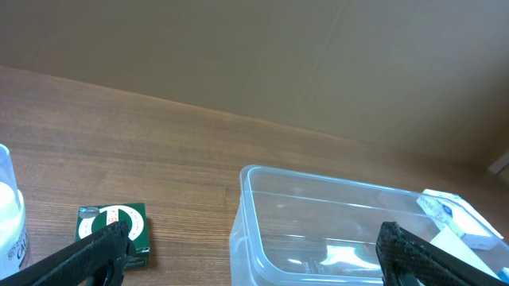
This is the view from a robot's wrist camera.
Would cropping away the right half of this picture keep the white bottle at x=14, y=250 in view?
A) yes B) no
A) yes
If this photo were flipped left-to-right, on which side would the white bottle at x=14, y=250 appear, right or left?
A) right B) left
A) right
